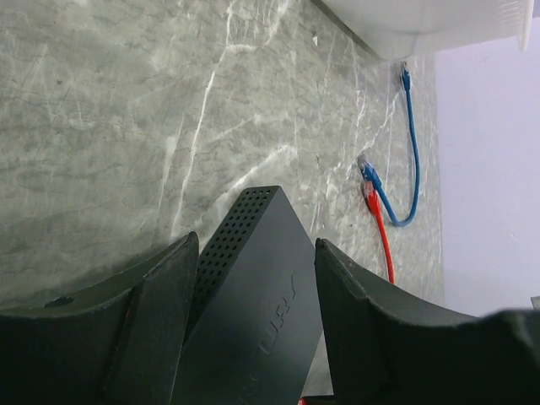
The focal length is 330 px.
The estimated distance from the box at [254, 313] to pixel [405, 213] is 15.5 inches.
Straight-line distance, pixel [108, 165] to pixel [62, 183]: 0.8 inches.
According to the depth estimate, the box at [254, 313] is 6.3 inches from the camera.
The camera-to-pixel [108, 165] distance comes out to 5.2 inches.
